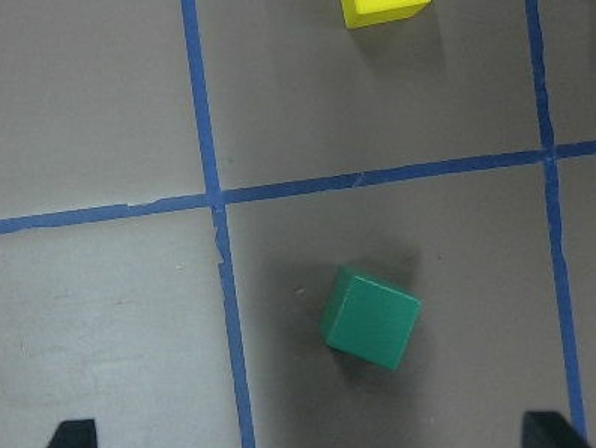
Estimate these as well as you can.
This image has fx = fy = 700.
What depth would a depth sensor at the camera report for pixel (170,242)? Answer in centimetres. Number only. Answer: 49.2
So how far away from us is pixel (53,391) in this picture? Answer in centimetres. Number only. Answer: 49.4
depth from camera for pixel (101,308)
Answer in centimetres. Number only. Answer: 49.2
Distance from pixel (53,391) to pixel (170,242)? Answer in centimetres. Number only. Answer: 13.5
